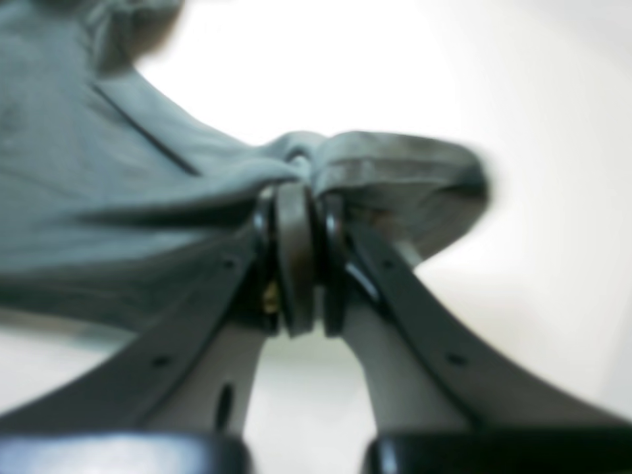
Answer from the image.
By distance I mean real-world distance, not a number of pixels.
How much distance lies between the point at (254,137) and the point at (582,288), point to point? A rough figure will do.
About 28 cm.

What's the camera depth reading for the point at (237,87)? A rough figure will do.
About 29 cm.

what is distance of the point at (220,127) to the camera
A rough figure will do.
About 28 cm.

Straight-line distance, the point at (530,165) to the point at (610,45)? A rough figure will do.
About 15 cm.

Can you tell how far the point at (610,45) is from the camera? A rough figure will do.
About 32 cm.

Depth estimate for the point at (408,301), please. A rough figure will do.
About 7 cm.

